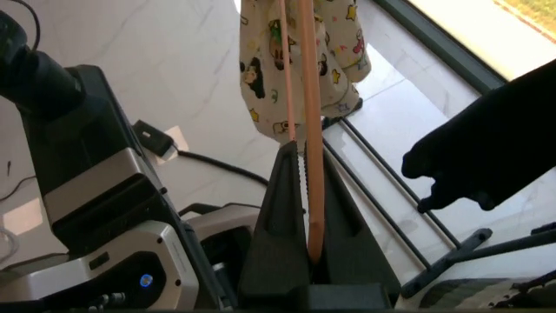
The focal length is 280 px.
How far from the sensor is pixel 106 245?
1.158ft

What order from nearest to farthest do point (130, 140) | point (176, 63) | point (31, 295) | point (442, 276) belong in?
point (31, 295) → point (130, 140) → point (442, 276) → point (176, 63)

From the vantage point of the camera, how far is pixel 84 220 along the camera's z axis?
0.370m

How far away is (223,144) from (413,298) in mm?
818

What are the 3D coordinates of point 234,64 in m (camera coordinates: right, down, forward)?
(-0.180, -0.404, 1.252)

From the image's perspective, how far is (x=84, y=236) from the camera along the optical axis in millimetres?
375

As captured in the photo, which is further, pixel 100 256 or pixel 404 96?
pixel 404 96

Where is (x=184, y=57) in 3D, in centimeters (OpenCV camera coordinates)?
(-40.8, -44.5, 128.0)

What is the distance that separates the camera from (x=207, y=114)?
1.164 metres

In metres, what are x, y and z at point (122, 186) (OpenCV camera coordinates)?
(-0.208, 0.041, 0.385)

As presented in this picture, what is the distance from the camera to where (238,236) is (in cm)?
82.9

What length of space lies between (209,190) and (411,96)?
829 mm

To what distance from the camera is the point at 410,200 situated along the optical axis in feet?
3.014

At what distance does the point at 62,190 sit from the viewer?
386mm

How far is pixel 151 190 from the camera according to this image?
394mm

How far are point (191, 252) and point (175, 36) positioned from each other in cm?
123.0

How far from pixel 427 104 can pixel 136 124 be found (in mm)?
1155

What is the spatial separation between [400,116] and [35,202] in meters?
1.441

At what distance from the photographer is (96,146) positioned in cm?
41.2

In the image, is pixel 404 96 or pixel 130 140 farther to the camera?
pixel 404 96

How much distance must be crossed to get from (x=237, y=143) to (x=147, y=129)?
39.4 centimetres

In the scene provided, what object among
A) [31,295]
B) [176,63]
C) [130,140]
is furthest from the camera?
[176,63]
